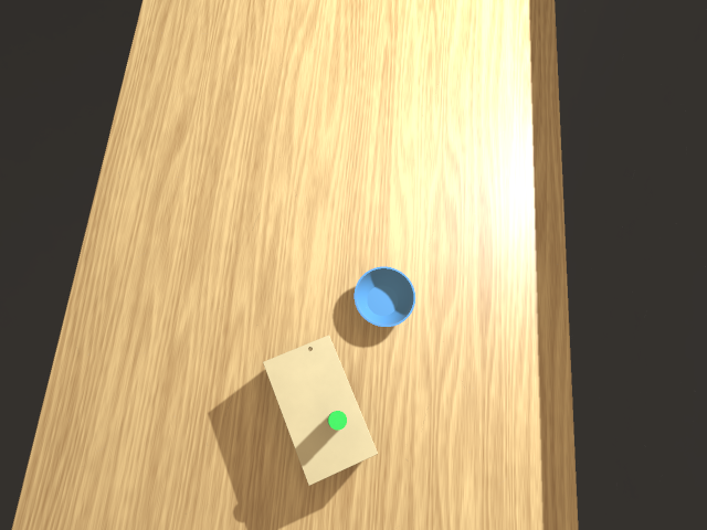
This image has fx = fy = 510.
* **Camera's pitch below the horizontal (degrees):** 73
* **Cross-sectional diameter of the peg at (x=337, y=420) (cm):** 2.5
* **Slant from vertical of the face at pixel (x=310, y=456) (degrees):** 90
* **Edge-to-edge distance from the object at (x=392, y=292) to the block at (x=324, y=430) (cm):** 6.4
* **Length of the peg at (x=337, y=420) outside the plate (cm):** 4.6
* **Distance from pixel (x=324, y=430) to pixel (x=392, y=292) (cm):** 25.5
